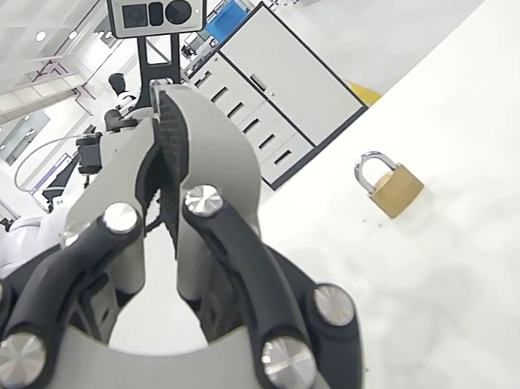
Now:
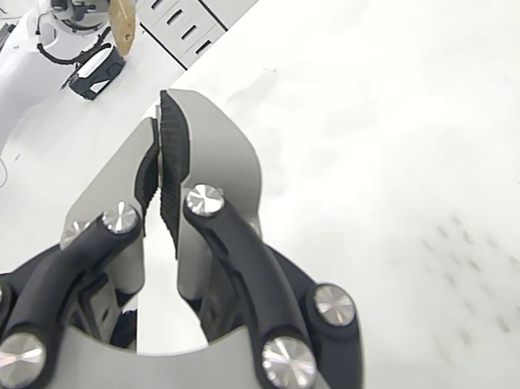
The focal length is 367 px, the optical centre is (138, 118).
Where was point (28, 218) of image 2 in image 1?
hidden
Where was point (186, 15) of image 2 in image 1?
[263, 124]
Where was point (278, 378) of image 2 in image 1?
on the gripper
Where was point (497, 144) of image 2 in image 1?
out of view
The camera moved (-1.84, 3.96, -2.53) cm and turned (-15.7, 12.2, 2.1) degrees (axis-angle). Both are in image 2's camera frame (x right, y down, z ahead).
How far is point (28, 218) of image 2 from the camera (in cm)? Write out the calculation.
Match in image 1: hidden, so can't triangulate
Depth ≈ 335.3 cm
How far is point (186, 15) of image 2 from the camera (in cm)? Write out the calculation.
Match in image 1: (263, 124)
Lens distortion: small
With the camera's turn undone = (263, 124) rotated by (15.7, -12.2, -2.1) degrees = (181, 20)
Disparity in x = 181 − 186 = -5 px, too small to triangulate
Depth ≈ 230.5 cm
